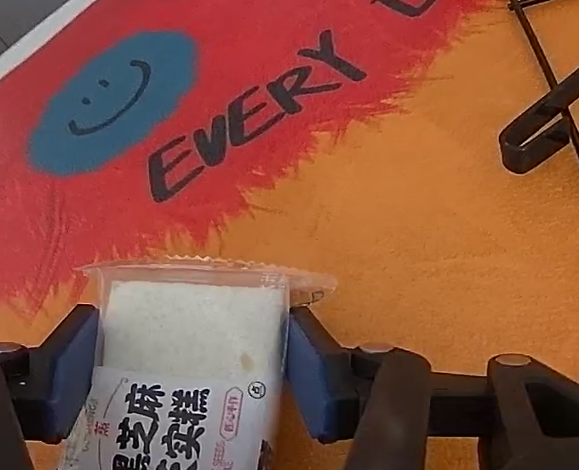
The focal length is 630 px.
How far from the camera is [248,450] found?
0.12m

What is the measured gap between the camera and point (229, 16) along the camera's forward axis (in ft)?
0.94

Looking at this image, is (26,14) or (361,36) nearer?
(361,36)

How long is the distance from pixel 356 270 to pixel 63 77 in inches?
8.48

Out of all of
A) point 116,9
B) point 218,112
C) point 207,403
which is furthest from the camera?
point 116,9

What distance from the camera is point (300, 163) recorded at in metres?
0.21

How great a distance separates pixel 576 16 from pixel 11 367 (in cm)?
20.5

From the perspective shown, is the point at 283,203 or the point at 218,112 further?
the point at 218,112

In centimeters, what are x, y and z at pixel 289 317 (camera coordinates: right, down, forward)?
(0.0, 1.7, 13.0)

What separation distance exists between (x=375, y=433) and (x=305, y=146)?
150 millimetres

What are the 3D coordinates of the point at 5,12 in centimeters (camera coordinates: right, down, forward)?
(-79.4, -62.6, 158.9)

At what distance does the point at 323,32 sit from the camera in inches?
9.80

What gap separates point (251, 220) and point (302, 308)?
7.7 centimetres

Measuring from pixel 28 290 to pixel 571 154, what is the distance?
0.20 meters

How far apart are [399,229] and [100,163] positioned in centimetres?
13.7

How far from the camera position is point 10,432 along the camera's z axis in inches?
2.74

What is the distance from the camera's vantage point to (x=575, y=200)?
165 mm

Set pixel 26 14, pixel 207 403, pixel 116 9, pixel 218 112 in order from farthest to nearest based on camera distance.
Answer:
pixel 26 14 → pixel 116 9 → pixel 218 112 → pixel 207 403

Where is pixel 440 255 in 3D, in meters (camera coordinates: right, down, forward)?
(0.042, 0.006, 0.173)

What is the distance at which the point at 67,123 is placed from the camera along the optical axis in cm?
28.6

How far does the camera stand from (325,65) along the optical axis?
0.24m

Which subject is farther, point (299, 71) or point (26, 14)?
point (26, 14)

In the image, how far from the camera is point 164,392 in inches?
4.76
